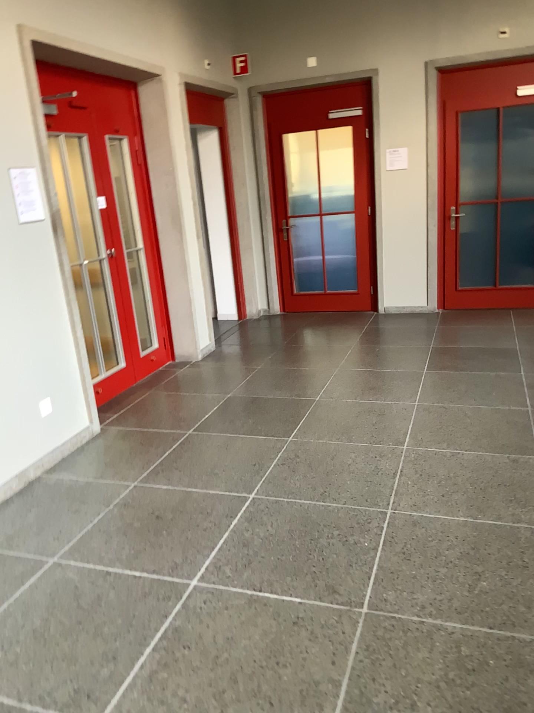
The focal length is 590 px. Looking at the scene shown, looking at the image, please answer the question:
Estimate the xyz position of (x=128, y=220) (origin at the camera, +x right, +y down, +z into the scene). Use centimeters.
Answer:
(-114, -109, 482)

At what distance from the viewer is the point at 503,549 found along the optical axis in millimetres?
2432

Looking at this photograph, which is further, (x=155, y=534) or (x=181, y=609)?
(x=155, y=534)

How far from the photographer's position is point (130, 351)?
190 inches

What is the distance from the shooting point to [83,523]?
2.89 m

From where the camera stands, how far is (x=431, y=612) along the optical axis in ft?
6.95

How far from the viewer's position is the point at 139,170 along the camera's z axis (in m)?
4.93

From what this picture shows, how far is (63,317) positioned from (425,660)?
110 inches

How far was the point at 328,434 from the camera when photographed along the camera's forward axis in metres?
3.65

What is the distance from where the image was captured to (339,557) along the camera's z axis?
8.11 feet

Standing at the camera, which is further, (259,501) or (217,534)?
(259,501)

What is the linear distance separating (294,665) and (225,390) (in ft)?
8.97

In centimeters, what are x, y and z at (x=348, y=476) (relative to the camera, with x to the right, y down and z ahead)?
(42, 64, 312)

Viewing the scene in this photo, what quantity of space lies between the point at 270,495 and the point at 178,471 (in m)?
0.63

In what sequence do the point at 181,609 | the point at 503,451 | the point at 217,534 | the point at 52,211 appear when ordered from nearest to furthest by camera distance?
1. the point at 181,609
2. the point at 217,534
3. the point at 503,451
4. the point at 52,211

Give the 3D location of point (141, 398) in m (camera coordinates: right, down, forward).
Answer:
(-0.96, 0.33, 4.52)

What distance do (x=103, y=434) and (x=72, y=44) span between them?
8.26ft

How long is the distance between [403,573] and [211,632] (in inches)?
30.6

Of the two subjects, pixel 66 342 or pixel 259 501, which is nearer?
pixel 259 501

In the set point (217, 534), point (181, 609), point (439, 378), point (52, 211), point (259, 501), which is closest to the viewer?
point (181, 609)

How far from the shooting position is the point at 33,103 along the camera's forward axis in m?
3.34

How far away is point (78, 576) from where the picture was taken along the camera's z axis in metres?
2.49

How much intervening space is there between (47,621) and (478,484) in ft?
6.66
